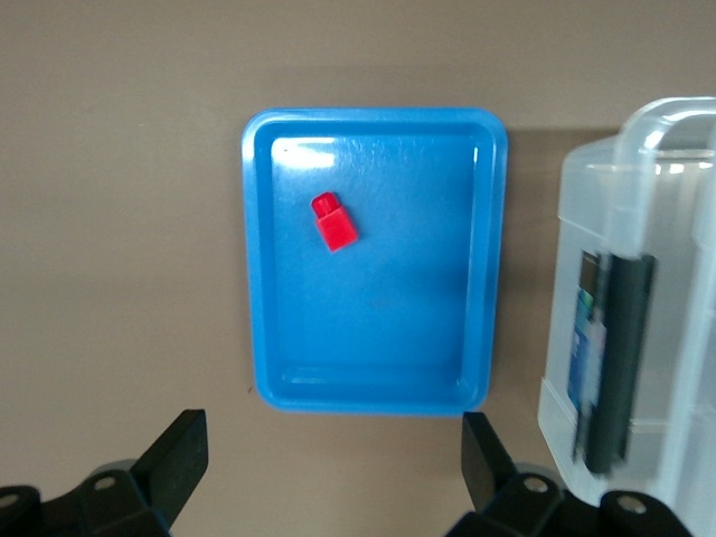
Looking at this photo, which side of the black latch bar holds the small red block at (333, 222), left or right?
left
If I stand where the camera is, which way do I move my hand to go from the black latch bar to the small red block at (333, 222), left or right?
left
